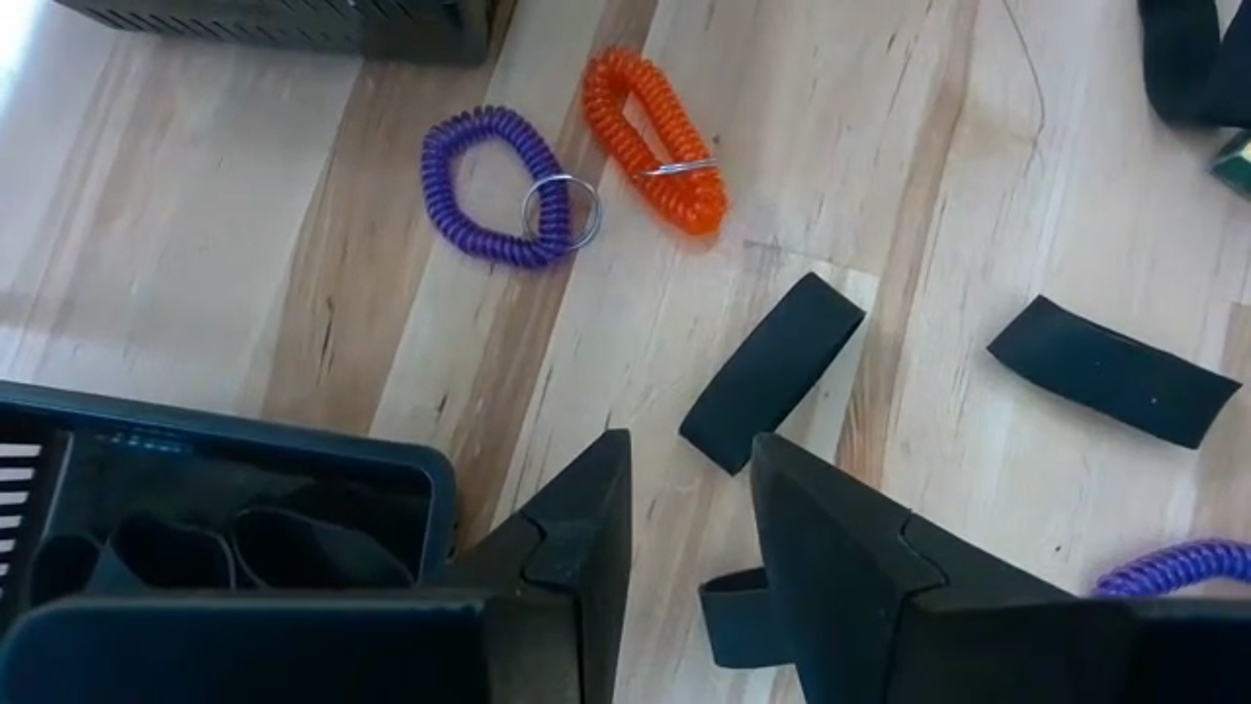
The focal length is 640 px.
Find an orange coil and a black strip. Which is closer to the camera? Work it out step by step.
Orange coil: at (689, 196), depth ≈ 17.9 cm
Black strip: at (1136, 382), depth ≈ 15.8 cm
Comparison: 15.8 < 17.9
Closer to the camera: black strip
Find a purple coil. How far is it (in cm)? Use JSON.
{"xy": [472, 128], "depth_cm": 19.4}
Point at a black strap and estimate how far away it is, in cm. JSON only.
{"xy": [1197, 67], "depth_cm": 17.2}
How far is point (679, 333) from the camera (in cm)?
18.5
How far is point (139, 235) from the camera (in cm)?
20.3
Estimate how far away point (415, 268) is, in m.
0.194
